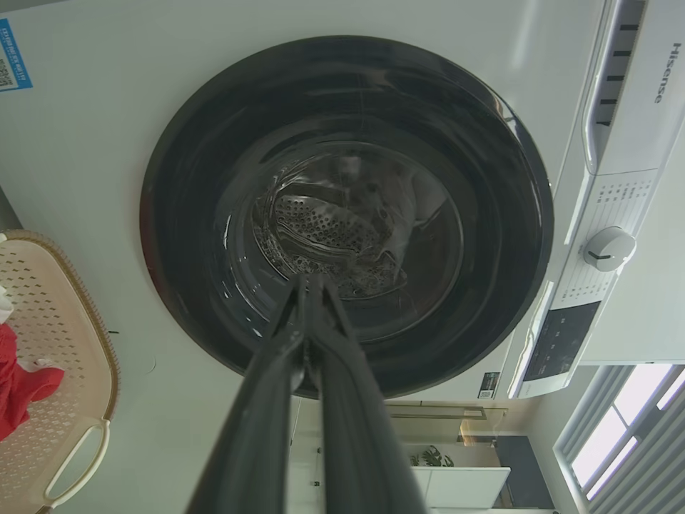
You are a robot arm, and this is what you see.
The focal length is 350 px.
i need the depth for the spot at (503,375)
Answer in inches. Roughly is fine. Spell it out.
twenty-three inches
distance from camera to the spot at (537,190) (inches)? Roughly is fine. Spell it out.
fifteen inches
Find the distance between the spot at (172,193) and the camera. Answer in inches. Roughly is fine. Spell it out.
fifteen inches
the depth at the spot at (272,134) (inches)? Roughly is fine. Spell it out.
fifteen inches
Estimate the distance from the camera to the spot at (467,38). Answer in inches. Roughly is fine. Spell it out.
thirteen inches
Camera distance of the spot at (115,220) (inches)? Roughly is fine. Spell it out.
seventeen inches
please estimate depth for the spot at (90,342)
Answer in inches. Roughly is fine. Spell it out.
seventeen inches
